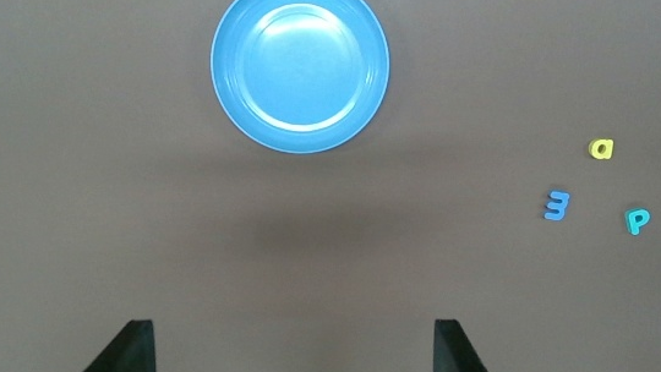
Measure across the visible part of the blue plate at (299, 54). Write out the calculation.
True size: about 19.7 cm
Edge pixels: (211, 63), (388, 63)
Size in the image = 388 - 211 = 177 px
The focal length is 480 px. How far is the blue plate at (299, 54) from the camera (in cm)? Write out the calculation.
Depth = focal length * true size / size in the image = 480 * 19.7 / 177 = 53.4 cm
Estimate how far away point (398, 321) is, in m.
0.61
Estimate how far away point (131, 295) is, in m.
0.60
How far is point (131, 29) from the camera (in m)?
0.54
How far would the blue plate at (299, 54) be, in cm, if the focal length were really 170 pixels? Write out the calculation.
Depth = focal length * true size / size in the image = 170 * 19.7 / 177 = 18.9 cm
